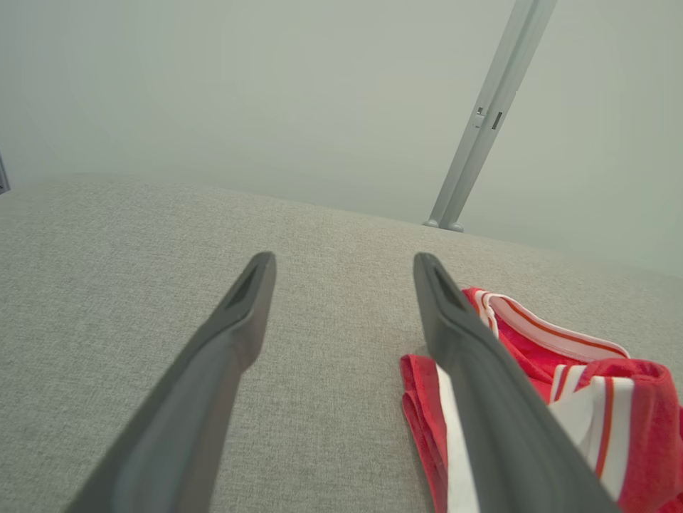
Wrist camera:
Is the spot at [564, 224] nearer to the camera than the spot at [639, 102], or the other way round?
spot at [639, 102]

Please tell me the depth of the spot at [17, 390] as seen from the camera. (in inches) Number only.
7.5

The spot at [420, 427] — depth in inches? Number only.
8.7

